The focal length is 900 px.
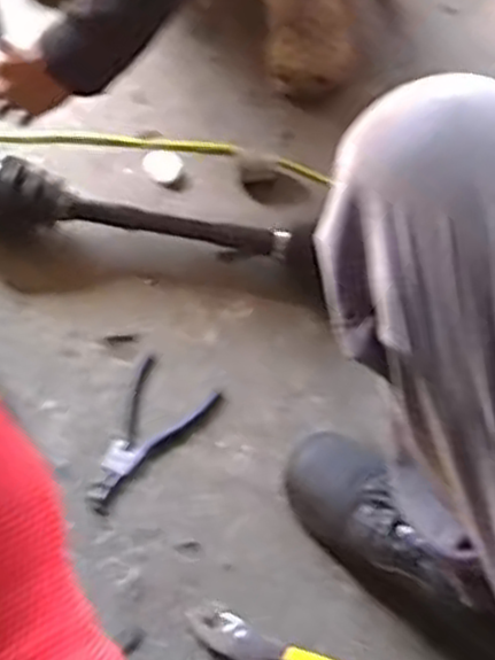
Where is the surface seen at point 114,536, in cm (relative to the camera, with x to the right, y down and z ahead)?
(-12.5, 19.3, 83.3)

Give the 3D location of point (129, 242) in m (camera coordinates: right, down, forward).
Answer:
(-0.126, -0.093, 0.948)

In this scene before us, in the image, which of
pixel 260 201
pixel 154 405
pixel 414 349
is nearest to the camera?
pixel 414 349

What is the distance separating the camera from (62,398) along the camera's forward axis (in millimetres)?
890

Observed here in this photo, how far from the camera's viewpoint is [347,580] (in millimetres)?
823

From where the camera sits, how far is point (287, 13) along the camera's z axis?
43.14 inches

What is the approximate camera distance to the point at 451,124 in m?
0.477

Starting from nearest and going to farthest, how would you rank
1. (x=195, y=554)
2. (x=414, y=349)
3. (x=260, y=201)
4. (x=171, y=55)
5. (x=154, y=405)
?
(x=414, y=349) → (x=195, y=554) → (x=154, y=405) → (x=260, y=201) → (x=171, y=55)

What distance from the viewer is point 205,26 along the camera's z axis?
115.5cm

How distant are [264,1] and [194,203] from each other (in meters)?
0.300

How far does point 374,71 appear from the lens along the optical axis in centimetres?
112.0

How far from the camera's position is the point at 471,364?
491mm

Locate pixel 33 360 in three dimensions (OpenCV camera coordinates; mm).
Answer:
(-218, 32, 904)

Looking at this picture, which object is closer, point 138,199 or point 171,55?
point 138,199

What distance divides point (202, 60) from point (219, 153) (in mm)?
167

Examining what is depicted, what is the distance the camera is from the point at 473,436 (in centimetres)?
51.1

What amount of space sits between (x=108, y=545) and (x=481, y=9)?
0.858 m

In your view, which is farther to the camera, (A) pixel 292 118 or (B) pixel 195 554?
(A) pixel 292 118

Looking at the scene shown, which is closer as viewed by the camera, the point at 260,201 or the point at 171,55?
the point at 260,201

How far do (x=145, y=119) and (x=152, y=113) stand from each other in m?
0.016

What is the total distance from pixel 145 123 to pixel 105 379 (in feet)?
1.212

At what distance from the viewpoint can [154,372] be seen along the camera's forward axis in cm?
92.1

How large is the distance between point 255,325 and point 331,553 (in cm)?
24.7
